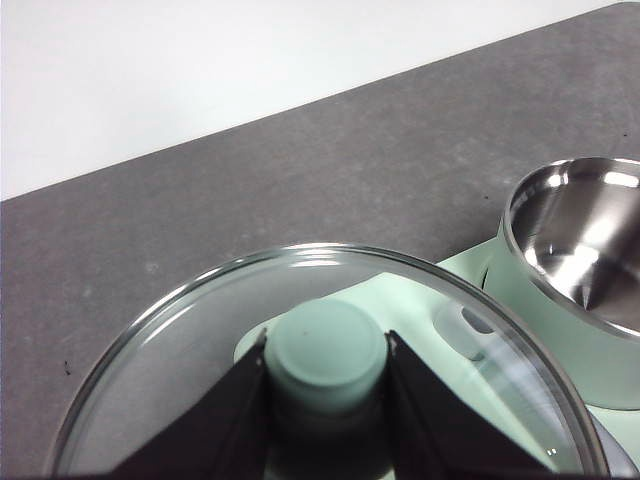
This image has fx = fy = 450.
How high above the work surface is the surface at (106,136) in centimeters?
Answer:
4 cm
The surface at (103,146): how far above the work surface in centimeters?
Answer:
3 cm
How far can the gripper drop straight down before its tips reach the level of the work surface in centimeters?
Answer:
25 cm
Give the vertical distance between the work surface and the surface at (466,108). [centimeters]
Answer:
0 cm
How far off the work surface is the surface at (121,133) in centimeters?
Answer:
4 cm
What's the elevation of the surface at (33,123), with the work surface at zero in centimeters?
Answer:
8 cm
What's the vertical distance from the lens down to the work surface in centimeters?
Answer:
36 cm
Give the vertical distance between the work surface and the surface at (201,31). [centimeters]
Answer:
14 cm
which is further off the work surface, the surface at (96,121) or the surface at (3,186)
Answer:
The surface at (96,121)
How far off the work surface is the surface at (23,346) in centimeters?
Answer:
0 cm
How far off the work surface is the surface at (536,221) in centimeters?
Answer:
11 cm
